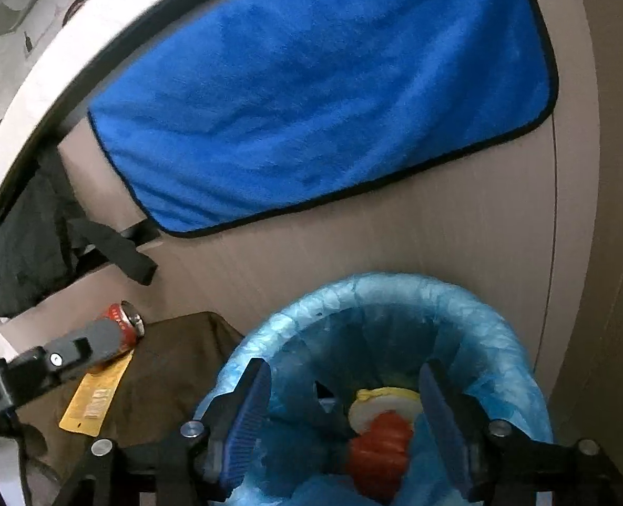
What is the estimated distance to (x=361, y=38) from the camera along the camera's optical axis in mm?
168

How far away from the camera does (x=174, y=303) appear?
361 mm

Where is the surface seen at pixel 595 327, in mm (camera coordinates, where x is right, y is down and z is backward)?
(296, 72, -234)

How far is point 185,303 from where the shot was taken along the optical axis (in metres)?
0.356

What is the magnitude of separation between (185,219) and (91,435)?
0.871 feet

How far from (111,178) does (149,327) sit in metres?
0.206

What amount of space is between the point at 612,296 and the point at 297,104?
0.314m

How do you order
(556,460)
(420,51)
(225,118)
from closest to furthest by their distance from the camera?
(556,460) < (420,51) < (225,118)

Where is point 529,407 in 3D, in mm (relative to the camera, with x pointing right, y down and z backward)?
(112, 79, -125)

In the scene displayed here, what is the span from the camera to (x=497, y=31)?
14.6 cm

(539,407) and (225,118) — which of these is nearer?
(539,407)

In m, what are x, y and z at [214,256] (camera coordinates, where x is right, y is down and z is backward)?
(-0.095, 0.003, -0.306)

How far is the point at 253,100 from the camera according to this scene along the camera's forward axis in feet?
0.665

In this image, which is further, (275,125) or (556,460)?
(275,125)

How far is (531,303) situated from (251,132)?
31.4cm

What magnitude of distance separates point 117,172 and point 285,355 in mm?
226

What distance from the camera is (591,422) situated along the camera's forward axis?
9.27 inches

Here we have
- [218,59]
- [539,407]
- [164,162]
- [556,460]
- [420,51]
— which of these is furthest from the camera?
[164,162]

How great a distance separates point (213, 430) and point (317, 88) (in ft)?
0.644

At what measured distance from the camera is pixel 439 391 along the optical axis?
8.7 cm

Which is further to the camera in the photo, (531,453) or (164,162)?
(164,162)

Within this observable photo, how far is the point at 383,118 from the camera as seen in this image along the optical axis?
198 mm

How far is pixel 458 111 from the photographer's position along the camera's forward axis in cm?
18.5
